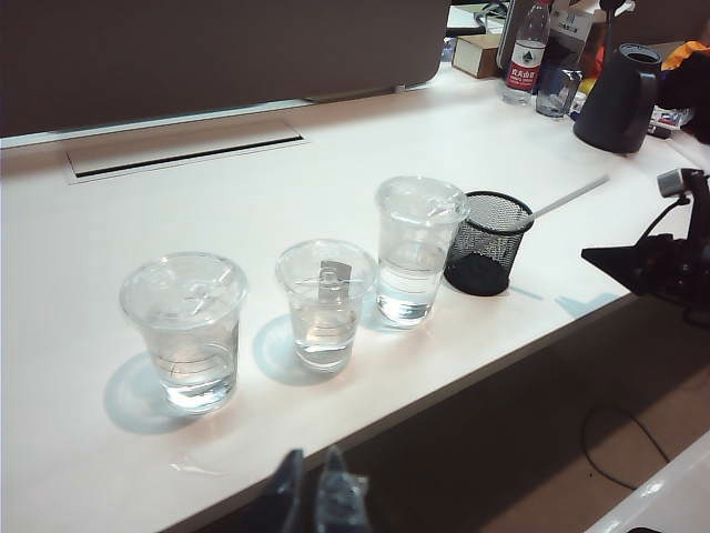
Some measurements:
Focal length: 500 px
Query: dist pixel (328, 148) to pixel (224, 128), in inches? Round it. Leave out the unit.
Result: 8
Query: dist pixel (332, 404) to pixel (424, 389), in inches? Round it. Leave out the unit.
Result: 4
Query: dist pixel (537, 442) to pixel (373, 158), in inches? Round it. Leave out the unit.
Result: 35
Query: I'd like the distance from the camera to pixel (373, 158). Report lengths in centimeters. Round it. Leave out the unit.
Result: 90
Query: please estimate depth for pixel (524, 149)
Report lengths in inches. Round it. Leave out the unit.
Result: 39
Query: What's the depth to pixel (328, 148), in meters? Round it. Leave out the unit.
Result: 0.91
